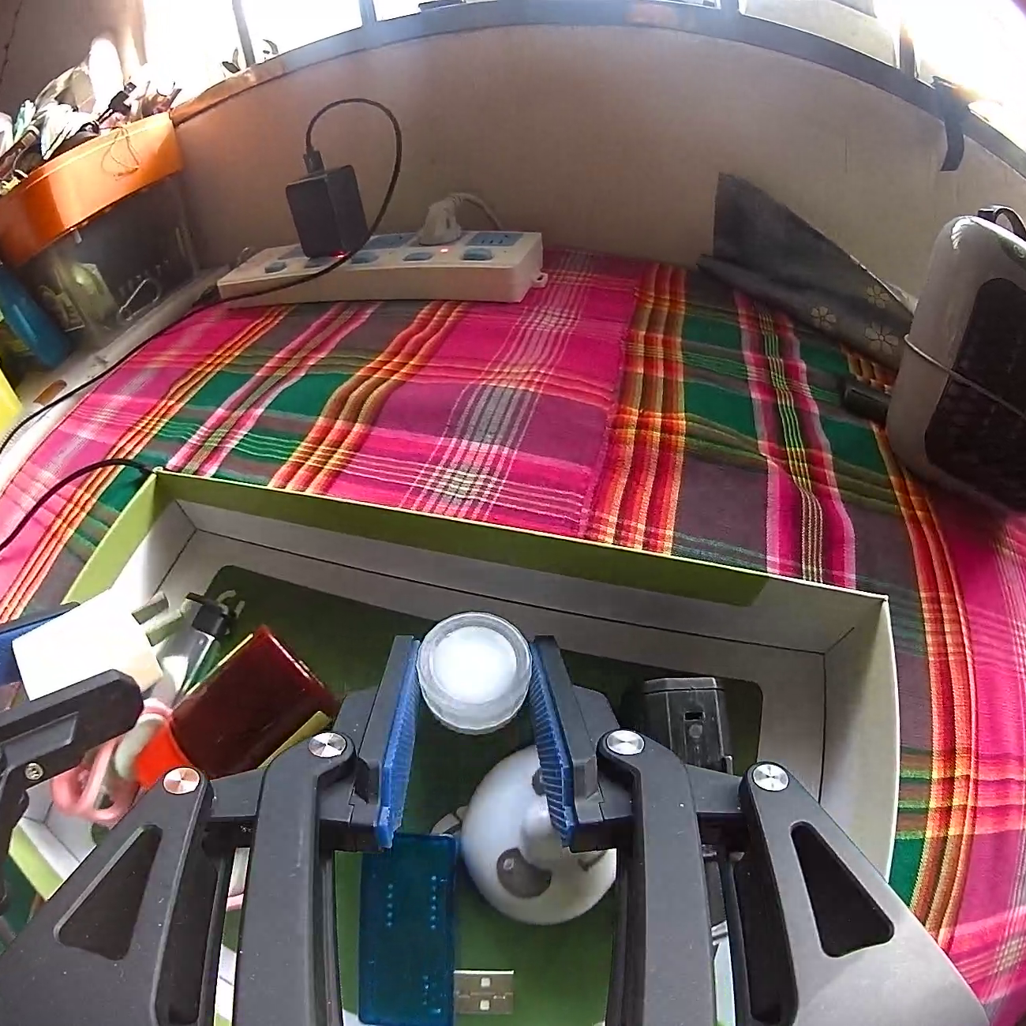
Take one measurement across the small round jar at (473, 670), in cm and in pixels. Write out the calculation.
Real size: about 3.0 cm
Edges: (473, 612), (473, 734)
Size in the image = 734 - 612 = 122 px
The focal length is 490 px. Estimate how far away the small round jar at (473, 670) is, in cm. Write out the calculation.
Distance from the camera = focal length * real size / size in the image = 490 * 3.0 / 122 = 12.0 cm
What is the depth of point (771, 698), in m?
0.113
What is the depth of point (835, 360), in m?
0.220
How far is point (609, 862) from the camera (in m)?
0.080
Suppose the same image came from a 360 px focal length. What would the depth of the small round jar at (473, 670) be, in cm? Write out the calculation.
Distance from the camera = focal length * real size / size in the image = 360 * 3.0 / 122 = 8.9 cm
